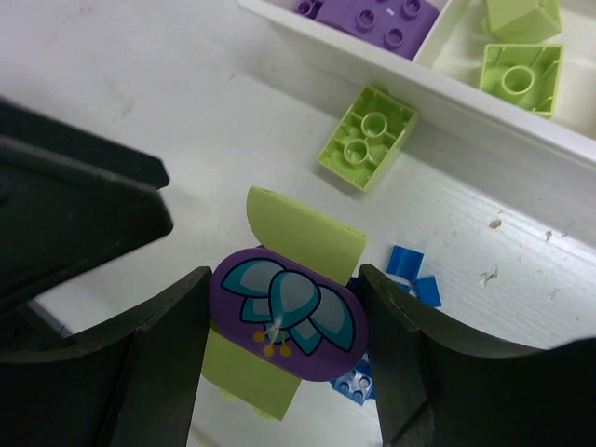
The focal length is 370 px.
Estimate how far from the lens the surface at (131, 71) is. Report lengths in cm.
The surface at (131, 71) sits about 26.4 centimetres away.
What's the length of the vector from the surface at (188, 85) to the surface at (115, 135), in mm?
I get 68 millimetres.
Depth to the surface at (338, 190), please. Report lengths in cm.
Approximately 21.4 centimetres.
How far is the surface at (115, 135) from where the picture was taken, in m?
I'd estimate 0.266 metres.
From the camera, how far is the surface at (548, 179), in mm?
Looks like 180 millimetres.
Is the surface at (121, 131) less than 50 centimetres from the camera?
Yes.
